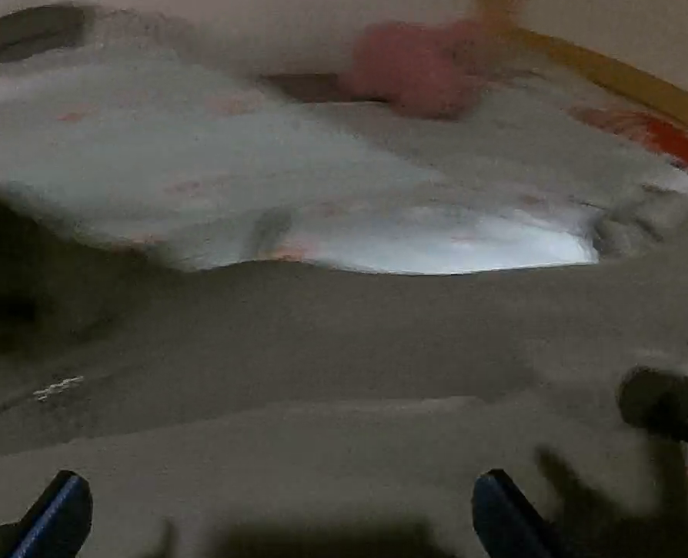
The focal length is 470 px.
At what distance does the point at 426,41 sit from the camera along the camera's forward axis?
2.918ft

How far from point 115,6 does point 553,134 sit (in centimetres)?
93.4

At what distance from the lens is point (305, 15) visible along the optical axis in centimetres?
104.3

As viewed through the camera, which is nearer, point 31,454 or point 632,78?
point 31,454

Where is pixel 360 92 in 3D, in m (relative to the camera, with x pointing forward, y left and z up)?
(1.020, -0.045, 0.425)

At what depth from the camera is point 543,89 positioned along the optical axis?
0.910 meters

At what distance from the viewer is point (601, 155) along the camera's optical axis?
0.751 m

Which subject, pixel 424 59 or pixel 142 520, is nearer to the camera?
pixel 142 520

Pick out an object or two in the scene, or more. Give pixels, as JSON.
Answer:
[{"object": "pale sheet", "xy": [153, 144]}, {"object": "large grey garment", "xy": [259, 361]}]

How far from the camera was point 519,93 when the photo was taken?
0.893 meters

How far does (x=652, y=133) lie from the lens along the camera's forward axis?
764 mm

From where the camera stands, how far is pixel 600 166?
0.737 meters

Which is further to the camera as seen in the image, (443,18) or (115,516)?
(443,18)

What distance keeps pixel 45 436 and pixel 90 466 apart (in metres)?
0.037

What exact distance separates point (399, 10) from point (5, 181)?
3.563 feet

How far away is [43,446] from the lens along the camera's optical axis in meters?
0.217

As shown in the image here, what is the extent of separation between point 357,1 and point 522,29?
1.633ft

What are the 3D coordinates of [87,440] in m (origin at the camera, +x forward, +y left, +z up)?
(0.229, 0.145, -0.088)
